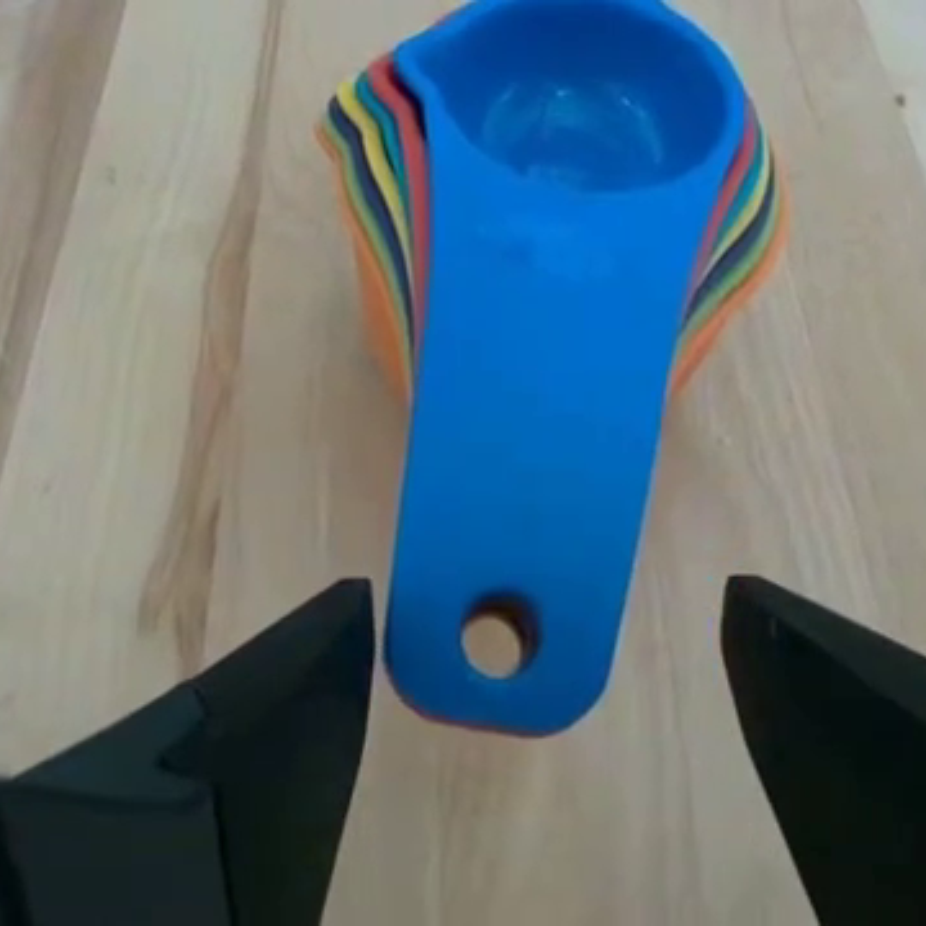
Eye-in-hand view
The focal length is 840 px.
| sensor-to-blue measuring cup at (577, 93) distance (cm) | 14.0 |
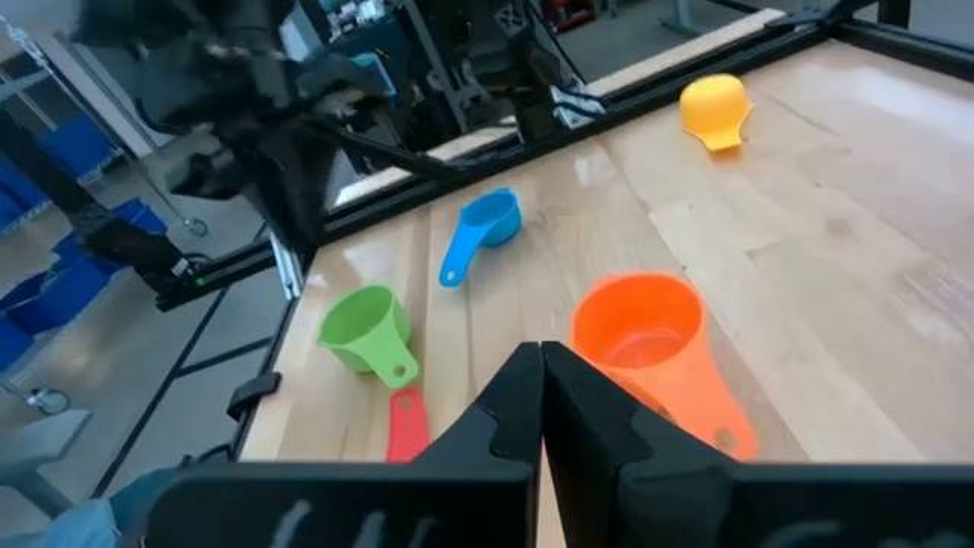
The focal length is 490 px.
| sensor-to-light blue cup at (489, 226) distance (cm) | 50.1 |
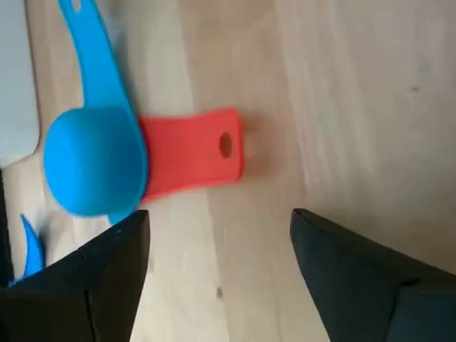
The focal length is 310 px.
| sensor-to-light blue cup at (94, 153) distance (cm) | 14.9 |
